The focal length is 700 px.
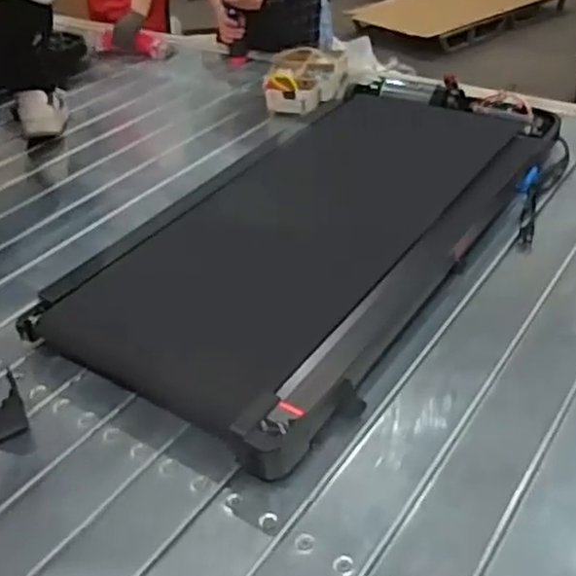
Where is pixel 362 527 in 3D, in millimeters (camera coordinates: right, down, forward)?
(84, 269, 778)

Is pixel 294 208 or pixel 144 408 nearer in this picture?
pixel 144 408

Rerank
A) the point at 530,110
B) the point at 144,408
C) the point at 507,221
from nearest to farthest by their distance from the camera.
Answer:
the point at 144,408 < the point at 507,221 < the point at 530,110

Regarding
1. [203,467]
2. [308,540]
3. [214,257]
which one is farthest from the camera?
[214,257]

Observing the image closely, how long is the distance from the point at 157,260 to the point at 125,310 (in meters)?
0.097

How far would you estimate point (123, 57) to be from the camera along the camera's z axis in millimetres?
2266

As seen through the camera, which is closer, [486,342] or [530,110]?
[486,342]

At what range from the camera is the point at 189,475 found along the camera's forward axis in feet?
2.857

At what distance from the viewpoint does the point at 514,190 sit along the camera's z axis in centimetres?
135.0

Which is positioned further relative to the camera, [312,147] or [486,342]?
[312,147]

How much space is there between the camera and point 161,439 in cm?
93.0

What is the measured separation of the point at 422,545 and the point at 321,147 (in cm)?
83.8

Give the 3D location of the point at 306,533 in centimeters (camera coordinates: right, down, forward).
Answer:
(2.0, 27.5, 77.8)

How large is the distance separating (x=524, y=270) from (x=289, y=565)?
68.0 cm

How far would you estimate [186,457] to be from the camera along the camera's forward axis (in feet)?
2.944

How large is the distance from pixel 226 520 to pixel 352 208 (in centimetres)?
61.3

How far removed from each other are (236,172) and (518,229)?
20.80 inches

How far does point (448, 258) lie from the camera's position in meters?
1.154

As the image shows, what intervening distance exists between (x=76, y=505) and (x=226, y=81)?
162.0 centimetres

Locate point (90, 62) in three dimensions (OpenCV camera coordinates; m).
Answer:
(-0.626, -0.717, 2.249)

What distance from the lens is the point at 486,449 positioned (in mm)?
855

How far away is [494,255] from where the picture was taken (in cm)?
121.0

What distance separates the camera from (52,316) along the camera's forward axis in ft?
3.512
